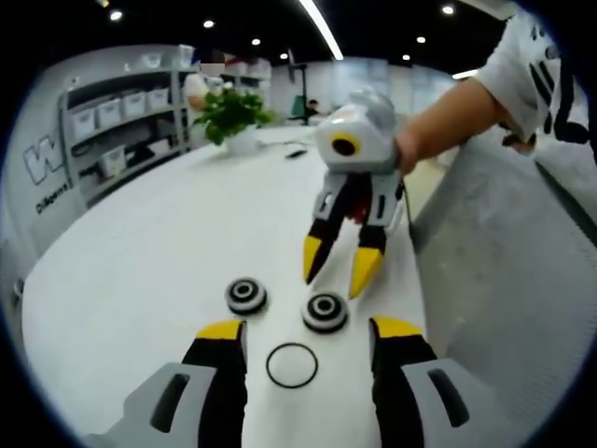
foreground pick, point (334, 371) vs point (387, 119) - point (334, 371)
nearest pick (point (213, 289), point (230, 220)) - point (213, 289)
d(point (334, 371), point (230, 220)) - 29 centimeters
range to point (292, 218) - 33 centimeters
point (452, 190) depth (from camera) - 23 centimeters
